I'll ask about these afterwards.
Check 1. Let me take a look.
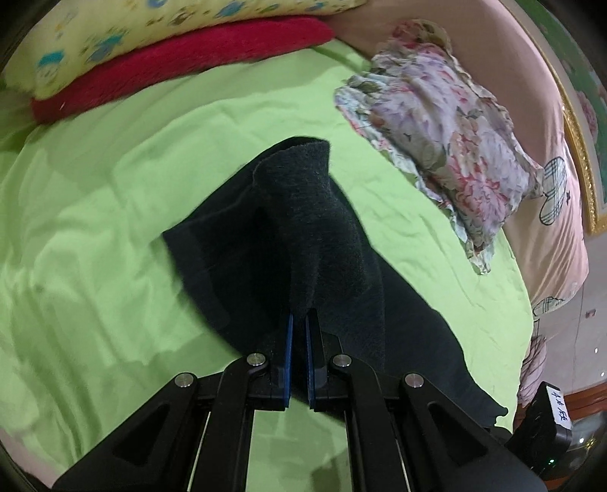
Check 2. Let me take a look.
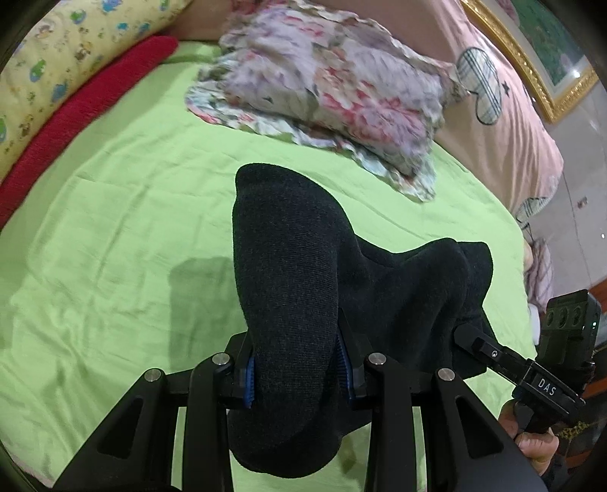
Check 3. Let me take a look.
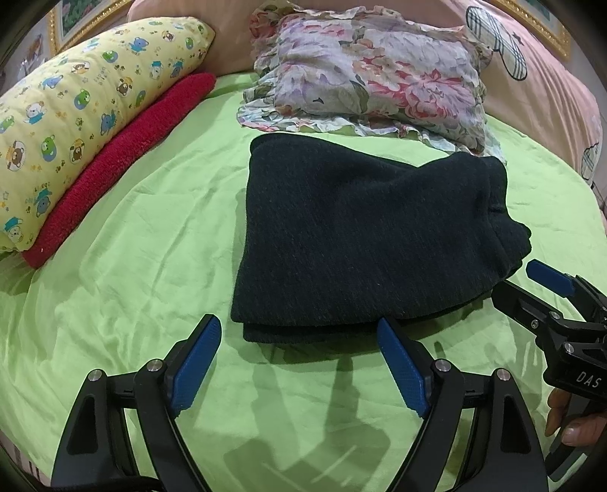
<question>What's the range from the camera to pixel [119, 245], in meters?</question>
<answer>0.184 metres</answer>
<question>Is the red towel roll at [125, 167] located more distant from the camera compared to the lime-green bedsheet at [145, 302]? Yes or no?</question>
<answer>Yes</answer>
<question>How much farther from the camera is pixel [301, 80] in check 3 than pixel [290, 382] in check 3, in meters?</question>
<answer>0.146 metres</answer>
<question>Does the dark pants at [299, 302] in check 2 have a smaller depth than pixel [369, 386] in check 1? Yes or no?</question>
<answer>No</answer>
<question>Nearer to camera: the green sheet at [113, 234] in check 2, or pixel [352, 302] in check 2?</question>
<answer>Pixel [352, 302] in check 2</answer>
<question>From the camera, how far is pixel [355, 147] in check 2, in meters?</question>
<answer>0.350 metres</answer>
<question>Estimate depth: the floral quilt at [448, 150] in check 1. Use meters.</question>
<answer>0.287 metres</answer>
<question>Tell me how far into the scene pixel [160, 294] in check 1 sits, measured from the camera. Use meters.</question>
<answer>0.130 metres</answer>
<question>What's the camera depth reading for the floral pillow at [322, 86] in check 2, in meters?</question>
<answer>0.270 metres</answer>
